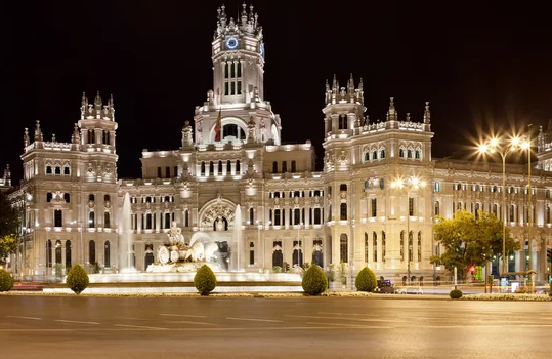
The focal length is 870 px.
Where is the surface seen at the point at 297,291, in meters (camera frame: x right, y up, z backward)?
(1.61, -8.42, -65.53)

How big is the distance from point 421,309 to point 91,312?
47.8 feet

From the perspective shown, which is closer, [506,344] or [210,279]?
[506,344]

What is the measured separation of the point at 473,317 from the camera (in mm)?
32528

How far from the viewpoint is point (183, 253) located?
242 feet

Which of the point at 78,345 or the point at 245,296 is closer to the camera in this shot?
the point at 78,345

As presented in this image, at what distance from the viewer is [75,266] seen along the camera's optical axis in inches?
2429

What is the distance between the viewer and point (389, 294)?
60.2m

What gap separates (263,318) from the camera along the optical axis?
32488 mm

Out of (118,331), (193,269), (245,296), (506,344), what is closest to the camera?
(506,344)

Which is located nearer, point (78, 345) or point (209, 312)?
point (78, 345)

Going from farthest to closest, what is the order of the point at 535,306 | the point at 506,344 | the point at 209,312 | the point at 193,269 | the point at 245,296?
the point at 193,269
the point at 245,296
the point at 535,306
the point at 209,312
the point at 506,344

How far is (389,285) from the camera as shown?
72566mm

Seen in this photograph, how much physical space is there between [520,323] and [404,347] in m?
9.77

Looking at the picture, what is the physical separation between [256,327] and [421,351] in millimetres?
8779

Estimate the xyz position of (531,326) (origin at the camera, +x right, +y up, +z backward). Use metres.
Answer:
(8.00, -4.61, -27.40)

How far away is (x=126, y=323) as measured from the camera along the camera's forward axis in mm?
29016

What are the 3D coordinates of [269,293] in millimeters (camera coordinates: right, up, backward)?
(-432, -8038, -61467)

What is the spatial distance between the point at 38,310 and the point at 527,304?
25189mm

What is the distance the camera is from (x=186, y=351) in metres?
19.8

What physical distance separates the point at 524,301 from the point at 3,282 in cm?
3822

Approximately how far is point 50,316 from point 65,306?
9230 mm

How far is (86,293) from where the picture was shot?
6332 centimetres
